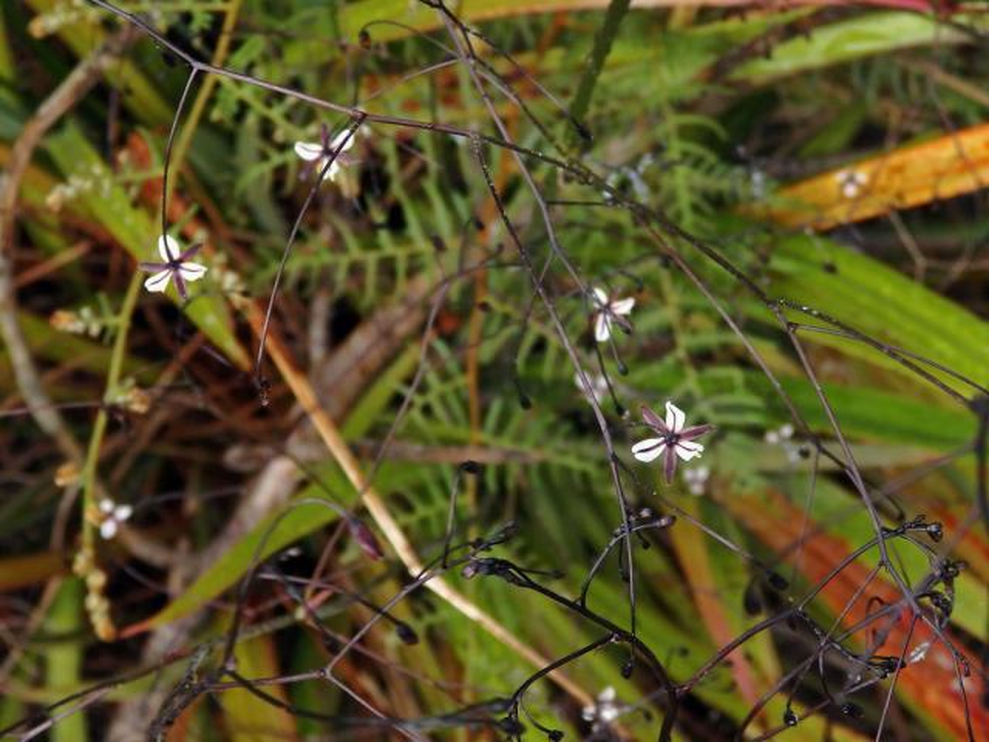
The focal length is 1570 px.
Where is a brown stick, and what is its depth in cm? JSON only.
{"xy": [384, 510], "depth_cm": 25.8}
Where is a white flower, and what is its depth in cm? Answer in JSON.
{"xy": [669, 439], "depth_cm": 20.5}
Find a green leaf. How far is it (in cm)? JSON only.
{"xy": [138, 232], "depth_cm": 28.1}
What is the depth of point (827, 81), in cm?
33.4
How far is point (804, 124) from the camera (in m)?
0.35
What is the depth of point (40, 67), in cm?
30.6
